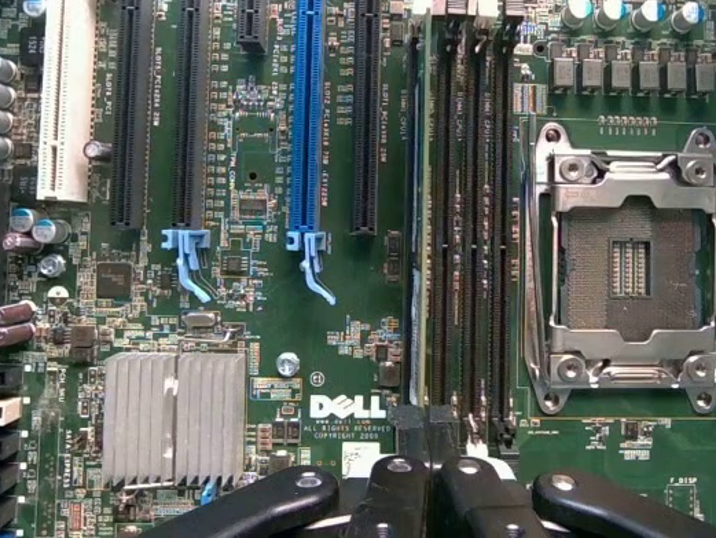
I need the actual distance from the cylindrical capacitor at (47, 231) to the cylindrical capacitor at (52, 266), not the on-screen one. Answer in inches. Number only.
0.5
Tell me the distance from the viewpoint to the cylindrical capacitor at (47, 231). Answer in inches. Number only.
7.1
